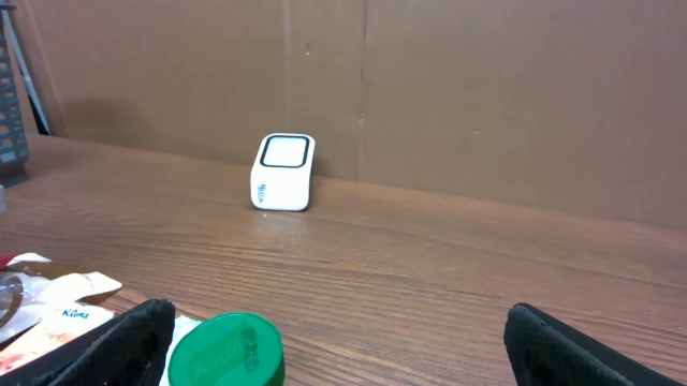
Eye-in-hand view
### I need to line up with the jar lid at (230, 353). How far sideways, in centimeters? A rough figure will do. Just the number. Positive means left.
7

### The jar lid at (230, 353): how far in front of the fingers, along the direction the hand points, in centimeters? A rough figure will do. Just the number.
8

